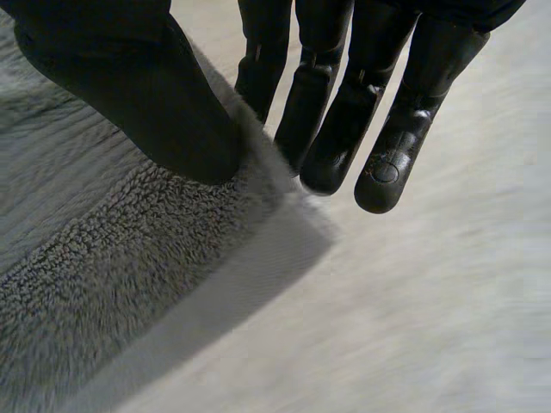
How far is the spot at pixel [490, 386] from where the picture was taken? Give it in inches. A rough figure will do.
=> 19 in
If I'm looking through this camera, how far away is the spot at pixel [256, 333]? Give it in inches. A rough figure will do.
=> 20 in
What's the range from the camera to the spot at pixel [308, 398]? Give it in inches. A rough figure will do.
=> 19 in
